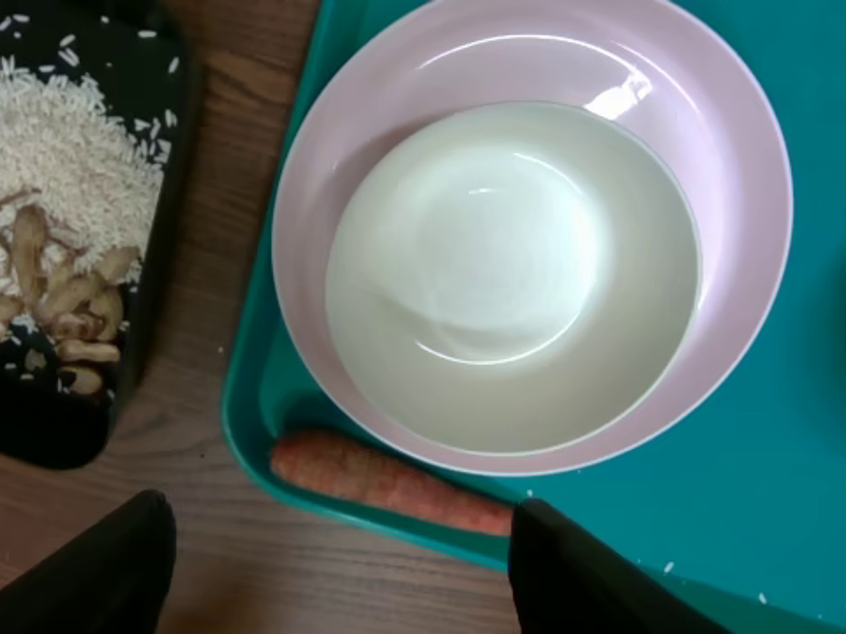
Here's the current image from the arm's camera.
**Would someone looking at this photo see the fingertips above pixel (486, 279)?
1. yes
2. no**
2

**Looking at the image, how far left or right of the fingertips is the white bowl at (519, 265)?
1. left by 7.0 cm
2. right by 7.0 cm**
2

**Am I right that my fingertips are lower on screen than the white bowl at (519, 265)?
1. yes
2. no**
1

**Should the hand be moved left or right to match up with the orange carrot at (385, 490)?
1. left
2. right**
2

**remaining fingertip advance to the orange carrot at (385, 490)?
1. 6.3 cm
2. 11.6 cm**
2

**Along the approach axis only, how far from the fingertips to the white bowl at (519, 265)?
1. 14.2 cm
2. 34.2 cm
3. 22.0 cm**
1

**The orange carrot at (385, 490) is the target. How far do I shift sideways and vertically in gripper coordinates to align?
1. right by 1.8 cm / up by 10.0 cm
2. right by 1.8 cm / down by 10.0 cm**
2

